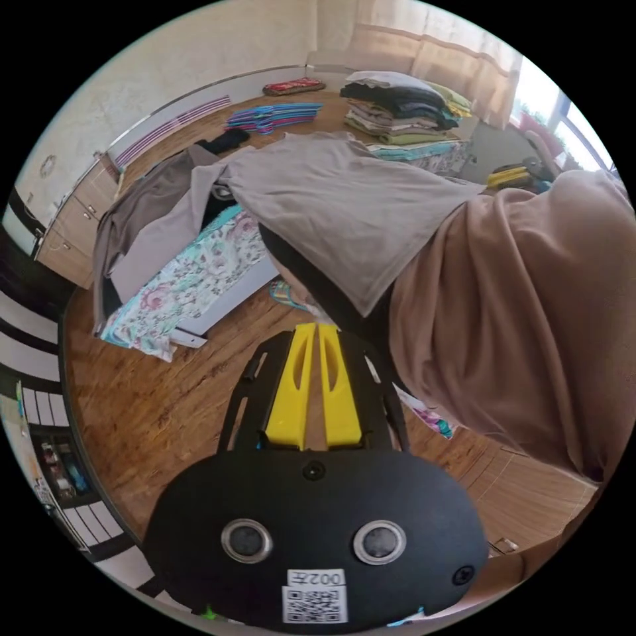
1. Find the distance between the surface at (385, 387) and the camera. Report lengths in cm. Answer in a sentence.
Relative to the camera, the surface at (385, 387) sits at a depth of 7.8 centimetres.
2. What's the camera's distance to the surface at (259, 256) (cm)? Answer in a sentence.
The z-distance from the camera to the surface at (259, 256) is 63.5 centimetres.
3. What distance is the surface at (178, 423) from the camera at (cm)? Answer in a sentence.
The estimated depth of the surface at (178, 423) from the camera is 74.1 centimetres.
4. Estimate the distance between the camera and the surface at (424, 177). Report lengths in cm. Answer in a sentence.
In this image, the depth of the surface at (424, 177) is roughly 29.3 centimetres.
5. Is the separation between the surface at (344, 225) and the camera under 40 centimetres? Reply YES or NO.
YES
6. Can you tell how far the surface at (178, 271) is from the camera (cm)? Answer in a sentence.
The surface at (178, 271) lies at roughly 42.2 centimetres from the camera.
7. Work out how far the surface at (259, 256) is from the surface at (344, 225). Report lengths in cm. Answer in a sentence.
The surface at (259, 256) and the surface at (344, 225) are 46.8 centimetres apart.
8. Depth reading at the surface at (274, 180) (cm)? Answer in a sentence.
The surface at (274, 180) appears at a camera distance of 39.2 centimetres.
